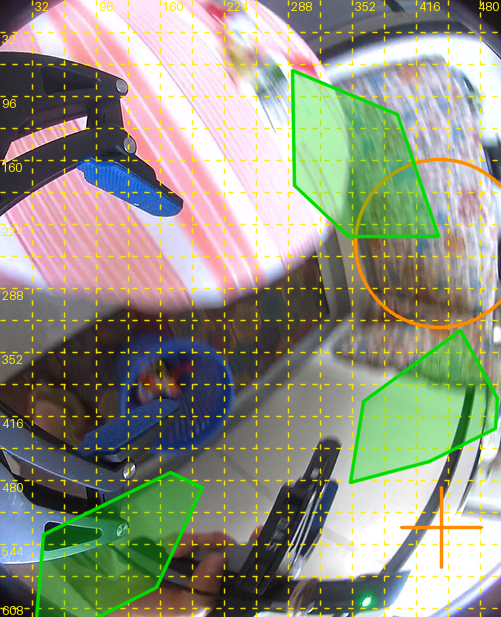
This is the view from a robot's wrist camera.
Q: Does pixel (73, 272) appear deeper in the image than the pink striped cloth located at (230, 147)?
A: no
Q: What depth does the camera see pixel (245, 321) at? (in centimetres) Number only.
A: 77.5
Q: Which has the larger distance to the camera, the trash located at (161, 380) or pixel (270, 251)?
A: trash located at (161, 380)
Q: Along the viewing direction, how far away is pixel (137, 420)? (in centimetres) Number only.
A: 8.1
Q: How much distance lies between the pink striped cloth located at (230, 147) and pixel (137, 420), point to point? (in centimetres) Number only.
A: 22.7
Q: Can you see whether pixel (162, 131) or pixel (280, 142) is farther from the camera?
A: pixel (280, 142)
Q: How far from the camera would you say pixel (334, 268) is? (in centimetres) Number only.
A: 93.9
